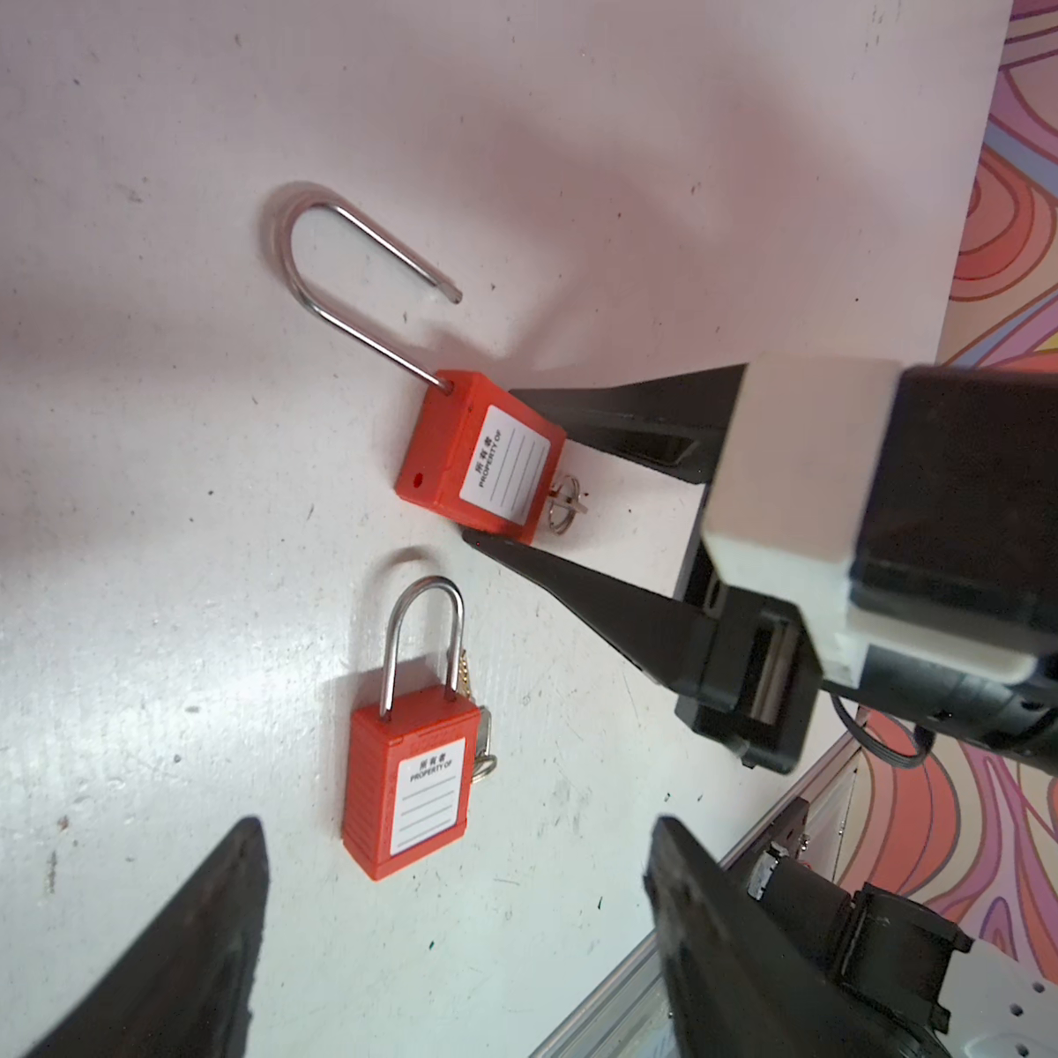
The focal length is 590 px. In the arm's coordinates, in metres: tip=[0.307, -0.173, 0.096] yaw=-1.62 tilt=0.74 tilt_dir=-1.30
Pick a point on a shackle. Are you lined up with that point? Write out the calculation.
Shackle: pixel (430, 582)
Spot straight below the gripper: (236, 660)
Gap right in the image ≈ 0.058 m
Gap up in the image ≈ 0.011 m
Image right, in the arm's axes = (cos(yaw), sin(yaw)) = (cos(-1.62), sin(-1.62)) = (-0.049, -0.999)
Image up, in the arm's axes = (-sin(yaw), cos(yaw)) = (0.999, -0.049)
Move = gap right × image right + gap up × image up = 0.058 × (-0.049, -0.999) + 0.011 × (0.999, -0.049) = (0.008, -0.058) m
Target = tip + move = (0.307, -0.173) + (0.008, -0.058) = (0.315, -0.231) m
Distance to move = √(0.008² + (-0.058)²) = 0.059 m
Lined up (within 0.02 m)? 0.059 ≥ 0.02, so no
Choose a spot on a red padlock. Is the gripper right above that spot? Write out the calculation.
Red padlock: pixel (483, 453)
Spot straight below the gripper: (236, 660)
Gap right in the image ≈ 0.069 m
Gap up in the image ≈ 0.047 m
Image right, in the arm's axes = (cos(yaw), sin(yaw)) = (cos(-1.62), sin(-1.62)) = (-0.049, -0.999)
Image up, in the arm's axes = (-sin(yaw), cos(yaw)) = (0.999, -0.049)
Move = gap right × image right + gap up × image up = 0.069 × (-0.049, -0.999) + 0.047 × (0.999, -0.049) = (0.044, -0.071) m
Target = tip + move = (0.307, -0.173) + (0.044, -0.071) = (0.351, -0.244) m
Distance to move = √(0.044² + (-0.071)²) = 0.084 m
Lined up (within 0.02 m)? 0.084 ≥ 0.02, so no
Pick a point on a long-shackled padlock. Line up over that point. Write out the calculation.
Long-shackled padlock: pixel (413, 736)
Spot straight below the gripper: (236, 660)
Gap right in the image ≈ 0.044 m
Gap up in the image ≈ -0.030 m
Image right, in the arm's axes = (cos(yaw), sin(yaw)) = (cos(-1.62), sin(-1.62)) = (-0.049, -0.999)
Image up, in the arm's axes = (-sin(yaw), cos(yaw)) = (0.999, -0.049)
Move = gap right × image right + gap up × image up = 0.044 × (-0.049, -0.999) + (-0.030) × (0.999, -0.049) = (-0.032, -0.042) m
Target = tip + move = (0.307, -0.173) + (-0.032, -0.042) = (0.275, -0.215) m
Distance to move = √((-0.032)² + (-0.042)²) = 0.053 m
Lined up already (within 0.02 m)? 0.053 ≥ 0.02, so no
